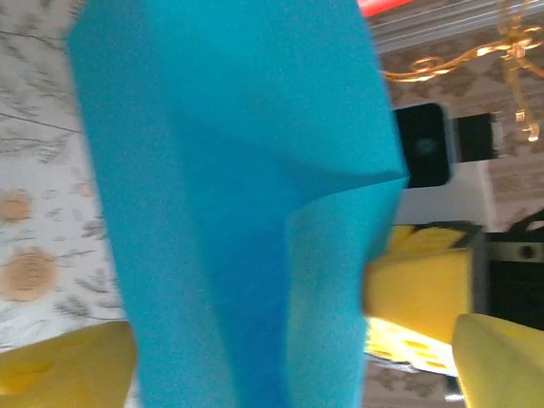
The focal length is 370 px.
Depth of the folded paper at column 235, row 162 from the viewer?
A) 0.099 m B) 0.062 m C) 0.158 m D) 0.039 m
A) 0.099 m
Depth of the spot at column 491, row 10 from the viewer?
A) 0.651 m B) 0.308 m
A) 0.651 m
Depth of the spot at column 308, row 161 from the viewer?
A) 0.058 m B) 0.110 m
B) 0.110 m
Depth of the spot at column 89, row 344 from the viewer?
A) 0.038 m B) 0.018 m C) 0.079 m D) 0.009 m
C) 0.079 m
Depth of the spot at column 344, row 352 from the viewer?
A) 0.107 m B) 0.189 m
A) 0.107 m
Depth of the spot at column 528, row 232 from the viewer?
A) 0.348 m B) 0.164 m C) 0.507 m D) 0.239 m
B) 0.164 m
